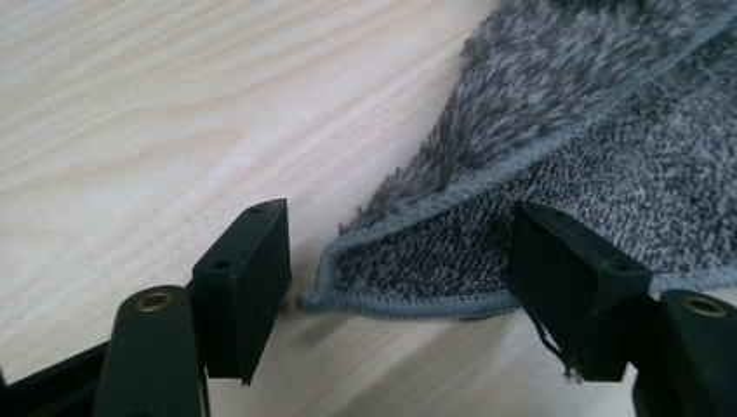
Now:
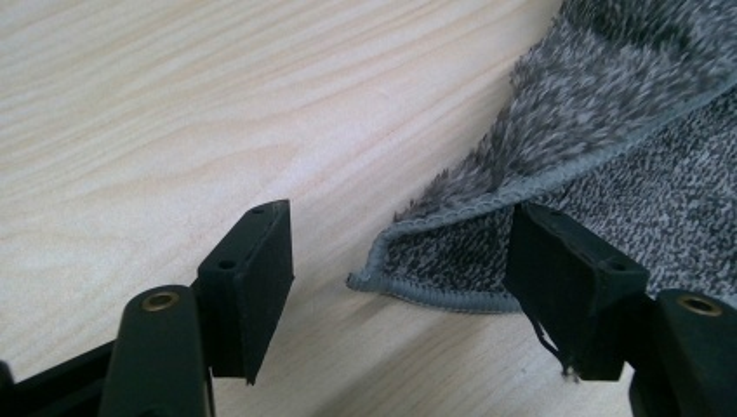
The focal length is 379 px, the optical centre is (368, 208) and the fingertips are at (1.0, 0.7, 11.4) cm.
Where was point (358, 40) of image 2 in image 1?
[310, 17]
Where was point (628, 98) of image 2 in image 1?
[583, 70]
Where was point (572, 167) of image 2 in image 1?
[526, 154]
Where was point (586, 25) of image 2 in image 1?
out of view
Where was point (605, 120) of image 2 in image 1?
[560, 98]
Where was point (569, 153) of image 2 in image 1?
[521, 139]
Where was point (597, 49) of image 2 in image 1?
[551, 17]
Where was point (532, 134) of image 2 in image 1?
[479, 122]
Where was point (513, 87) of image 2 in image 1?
[462, 68]
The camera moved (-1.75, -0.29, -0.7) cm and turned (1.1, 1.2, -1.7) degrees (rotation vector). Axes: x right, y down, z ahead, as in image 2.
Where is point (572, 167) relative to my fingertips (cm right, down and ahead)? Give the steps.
Same point in image 1: (526, 154)
Lens distortion: small
With the camera's turn undone = (526, 154) rotated by (-1.1, -1.2, 1.7) degrees = (518, 166)
Disparity in x = 518 - 572 = -54 px
Pixels from centre = 518 - 368 = 150 px
Depth = (focal length * move right - pixels from centre * move ahead) / disparity = (379 * (-1.75) - 150 * (-0.7)) / (-54) = (-663.25 - (-105)) / (-54) = -558.25 / (-54) = 10.3 cm
Right of the camera = (x - centre x) * depth / focal length = (572 - 368) * 10.3 / 379 = 5.5 cm
Down from the camera = (y - centre y) * depth / focal length = (167 - 208) * 10.3 / 379 = -1.1 cm
From the fingertips = (right, down, depth) - fingertips = (5.5, -1.1, 10.3) - (1.0, 0.7, 11.4) = (4.5, -1.8, -1.1) cm
Is that point where the fingertips would close? no
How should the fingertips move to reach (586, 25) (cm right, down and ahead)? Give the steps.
Same point in image 1: out of view, so can't triangulate
Depth ≈ 15.1 cm
Right of the camera ≈ 8.8 cm
Down from the camera ≈ -7.4 cm
From the fingertips = (right, down, depth) - fingertips = (8.8, -7.4, 15.1) - (1.0, 0.7, 11.4) = (7.8, -8.1, 3.7) cm
Is that point where the fingertips would close? no
